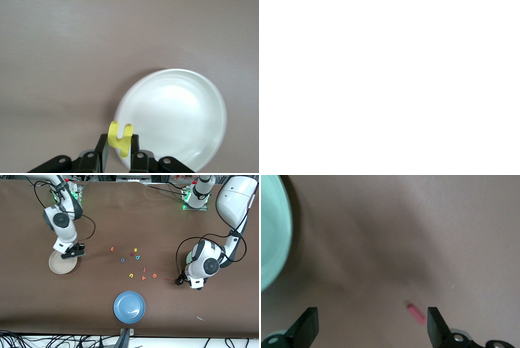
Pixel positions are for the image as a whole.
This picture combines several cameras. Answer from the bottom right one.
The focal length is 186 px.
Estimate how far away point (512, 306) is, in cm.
21.5
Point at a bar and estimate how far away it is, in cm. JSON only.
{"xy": [415, 311], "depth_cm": 22.3}
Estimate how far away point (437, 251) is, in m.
0.204
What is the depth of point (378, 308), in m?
0.226
